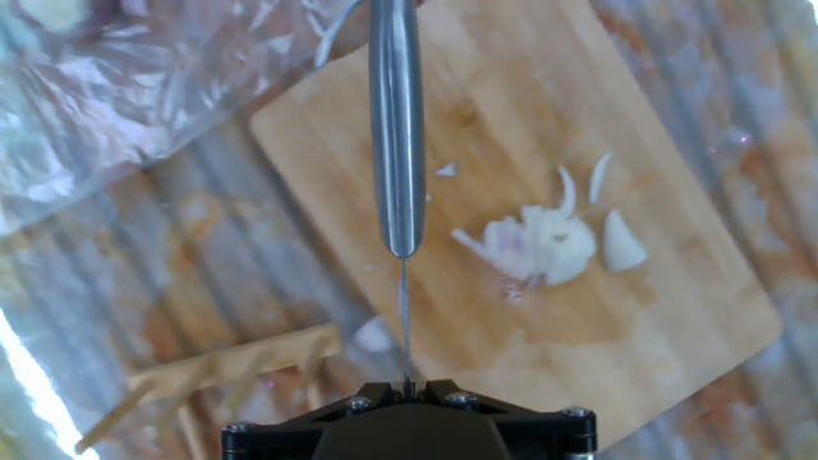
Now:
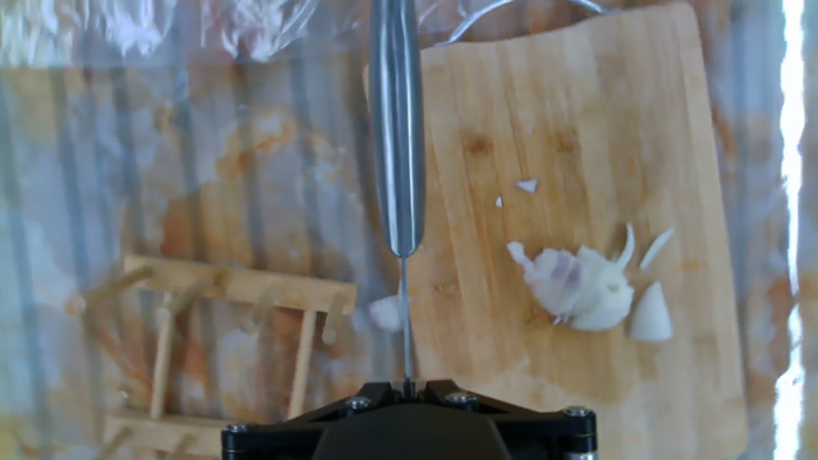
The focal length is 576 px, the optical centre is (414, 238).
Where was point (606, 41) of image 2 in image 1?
[465, 0]
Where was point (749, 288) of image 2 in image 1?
[719, 173]
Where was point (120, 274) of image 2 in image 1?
[128, 394]
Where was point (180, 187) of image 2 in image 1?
[145, 297]
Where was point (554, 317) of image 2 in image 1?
[525, 282]
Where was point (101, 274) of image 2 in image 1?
[115, 397]
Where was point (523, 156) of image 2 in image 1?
[432, 144]
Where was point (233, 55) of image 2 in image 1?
[136, 162]
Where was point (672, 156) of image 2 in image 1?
[579, 81]
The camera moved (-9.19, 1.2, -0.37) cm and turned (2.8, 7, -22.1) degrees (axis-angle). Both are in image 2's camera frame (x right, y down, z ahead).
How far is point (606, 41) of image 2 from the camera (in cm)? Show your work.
In image 1: (465, 0)
Lens distortion: small
Corrected for the turn = (465, 0) rotated by (-2.8, -7, 22.1) degrees = (474, 57)
Shift in x = 474 - 606 = -132 px
Pixels from centre = 474 - 414 = 60 px
Depth = (focal length * move right - pixels from centre * move ahead) / shift = (576 * (-9.19) - 60 * (-0.37)) / (-132) = (-5293.44 - (-22.2)) / (-132) = -5271.24 / (-132) = 39.9 cm
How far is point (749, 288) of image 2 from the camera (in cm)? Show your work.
In image 1: (719, 173)
Lens distortion: small
Corrected for the turn = (719, 173) rotated by (-2.8, -7, 22.1) degrees = (632, 303)
Shift in x = 632 - 749 = -117 px
Pixels from centre = 632 - 414 = 218 px
Depth = (focal length * move right - pixels from centre * move ahead) / shift = (576 * (-9.19) - 218 * (-0.37)) / (-117) = (-5293.44 - (-80.66)) / (-117) = -5212.78 / (-117) = 44.6 cm
